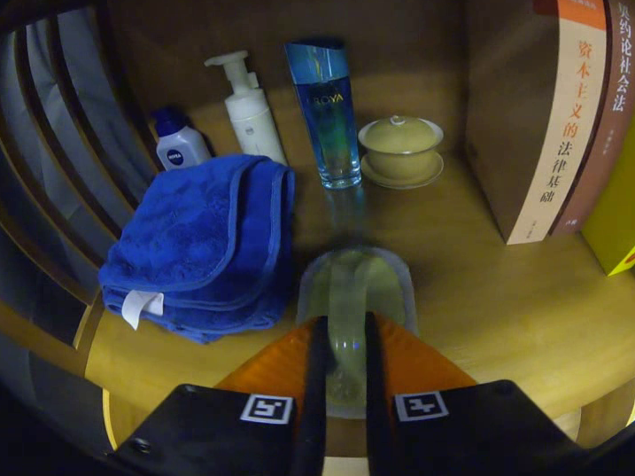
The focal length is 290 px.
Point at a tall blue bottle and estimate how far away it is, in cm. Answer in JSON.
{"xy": [325, 113], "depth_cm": 25.2}
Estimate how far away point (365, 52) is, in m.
0.263
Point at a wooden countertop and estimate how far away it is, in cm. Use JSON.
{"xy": [520, 300], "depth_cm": 18.5}
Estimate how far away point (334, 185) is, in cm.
32.0
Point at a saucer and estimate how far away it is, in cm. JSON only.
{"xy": [403, 183], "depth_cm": 28.6}
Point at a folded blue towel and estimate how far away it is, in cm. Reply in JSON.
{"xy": [201, 244], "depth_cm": 18.8}
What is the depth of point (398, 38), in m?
0.248
